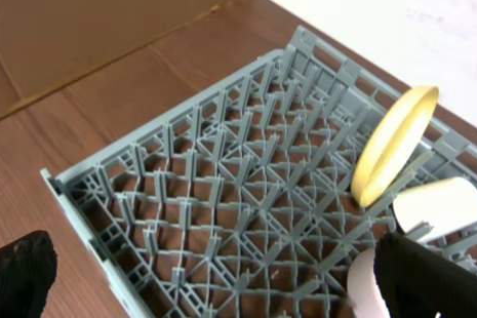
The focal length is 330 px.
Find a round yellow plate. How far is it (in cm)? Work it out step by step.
Pixel: (397, 134)
Edges: (356, 199), (429, 86)
Size in the image = sqrt((429 - 356)**2 + (199 - 86)**2) = 135 px
True size ~ 16.5 cm
Depth = focal length * true size / size in the image = 330 * 16.5 / 135 = 40.3 cm
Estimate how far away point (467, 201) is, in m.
0.408
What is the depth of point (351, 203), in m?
0.507
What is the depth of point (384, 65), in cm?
70.9
